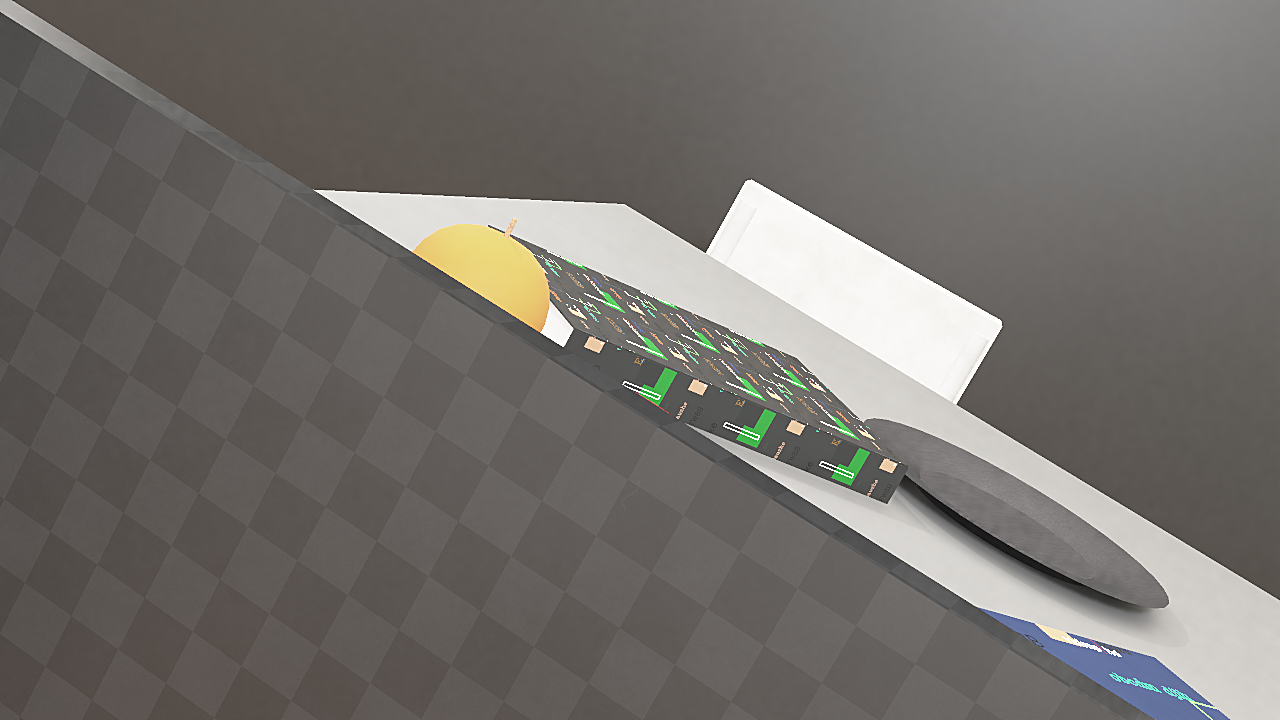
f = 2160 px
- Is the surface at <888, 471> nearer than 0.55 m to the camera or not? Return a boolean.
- False
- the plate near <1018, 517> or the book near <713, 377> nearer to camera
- The book.
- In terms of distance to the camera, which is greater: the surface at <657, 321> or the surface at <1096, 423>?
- The surface at <1096, 423>.
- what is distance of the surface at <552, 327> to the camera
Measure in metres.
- 1.20 m.
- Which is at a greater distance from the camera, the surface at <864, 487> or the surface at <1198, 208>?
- The surface at <1198, 208>.
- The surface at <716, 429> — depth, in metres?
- 1.23 m.
